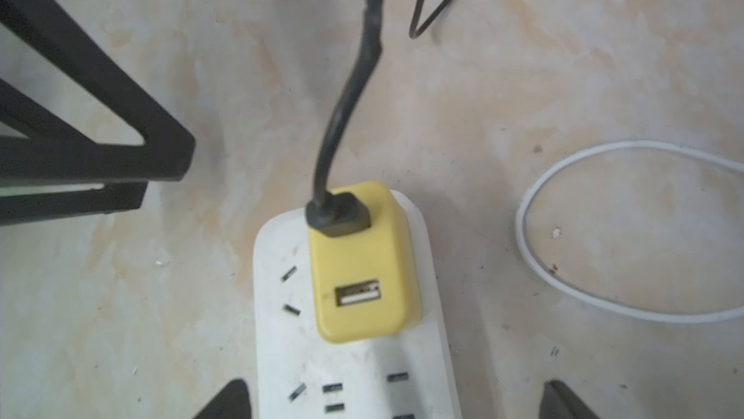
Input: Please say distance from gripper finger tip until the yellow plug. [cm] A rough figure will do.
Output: 3
